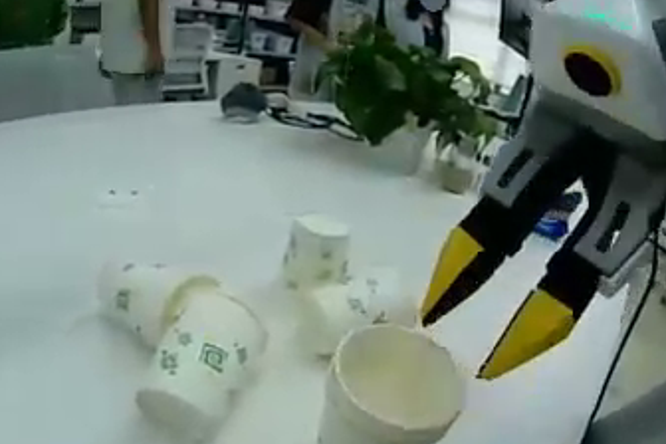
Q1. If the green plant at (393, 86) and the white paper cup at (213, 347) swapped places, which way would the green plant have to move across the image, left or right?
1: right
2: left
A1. 2

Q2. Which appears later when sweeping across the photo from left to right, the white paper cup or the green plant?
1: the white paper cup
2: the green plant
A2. 2

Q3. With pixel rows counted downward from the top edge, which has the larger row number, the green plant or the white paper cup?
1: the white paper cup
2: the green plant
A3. 1

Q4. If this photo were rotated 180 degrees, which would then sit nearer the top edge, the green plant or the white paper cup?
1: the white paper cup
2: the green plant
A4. 1

